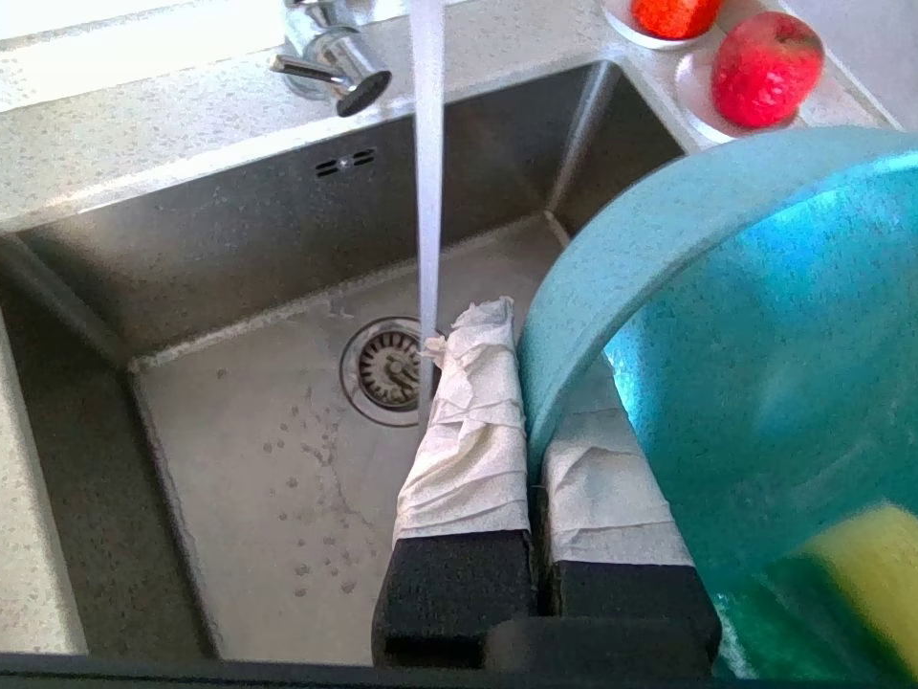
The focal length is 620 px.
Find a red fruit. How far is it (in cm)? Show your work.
Position in the image: (770, 54)
Endpoints: (721, 44), (806, 95)
Size in pixels = √((806 - 721)² + (95 - 44)²) = 99 px
Physical size ≈ 7.4 cm
Depth = focal length × physical size / size in pixels = 620 × 7.4 / 99 = 46.3 cm
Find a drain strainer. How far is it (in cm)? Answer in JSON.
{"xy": [379, 366], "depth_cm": 62.1}
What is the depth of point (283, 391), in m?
0.60
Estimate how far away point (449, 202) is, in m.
0.61
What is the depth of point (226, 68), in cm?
47.2
